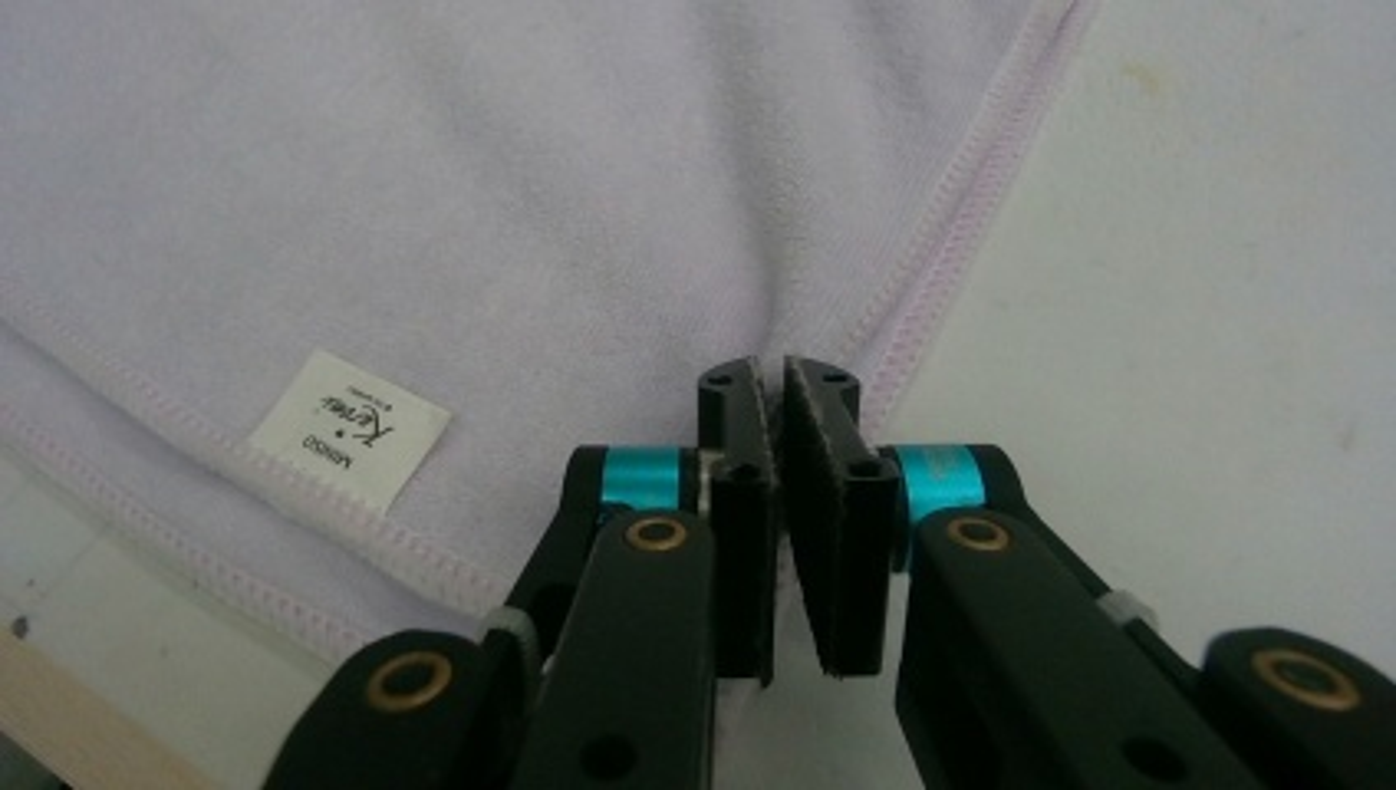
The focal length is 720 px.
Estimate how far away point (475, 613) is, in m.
0.097
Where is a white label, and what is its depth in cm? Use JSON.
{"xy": [350, 429], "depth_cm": 12.4}
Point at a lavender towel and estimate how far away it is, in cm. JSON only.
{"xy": [495, 199], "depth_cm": 14.6}
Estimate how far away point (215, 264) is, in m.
0.143
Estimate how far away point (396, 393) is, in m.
0.127
